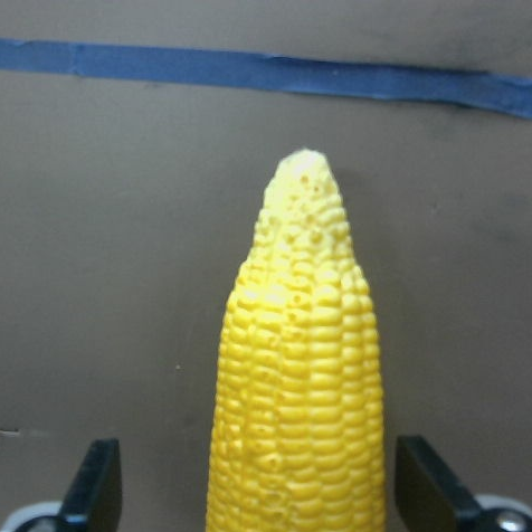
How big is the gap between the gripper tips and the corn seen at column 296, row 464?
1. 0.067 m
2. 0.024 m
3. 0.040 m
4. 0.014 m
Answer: 3
